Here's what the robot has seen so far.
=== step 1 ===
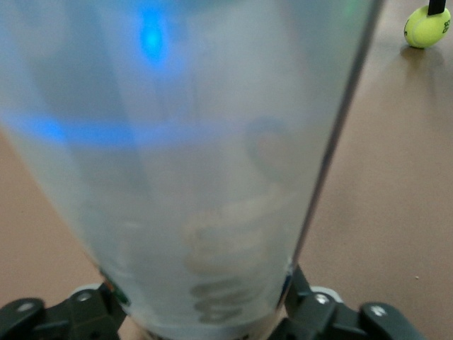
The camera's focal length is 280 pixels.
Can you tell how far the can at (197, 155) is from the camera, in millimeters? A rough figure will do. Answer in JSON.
{"estimate_mm": 131}

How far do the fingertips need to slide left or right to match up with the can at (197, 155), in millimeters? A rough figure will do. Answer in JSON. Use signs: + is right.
{"right_mm": -4}

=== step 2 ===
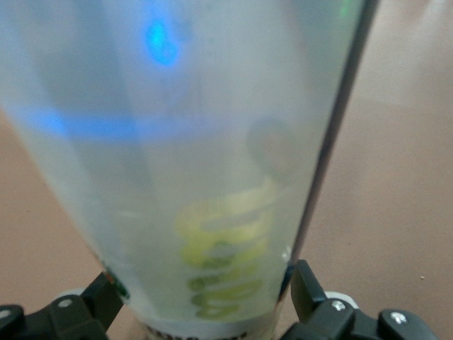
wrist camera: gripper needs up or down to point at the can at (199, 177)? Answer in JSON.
{"estimate": "up"}

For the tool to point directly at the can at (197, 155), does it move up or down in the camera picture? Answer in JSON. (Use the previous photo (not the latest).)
{"estimate": "up"}

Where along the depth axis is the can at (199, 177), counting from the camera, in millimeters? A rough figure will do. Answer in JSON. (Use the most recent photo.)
{"estimate_mm": 189}

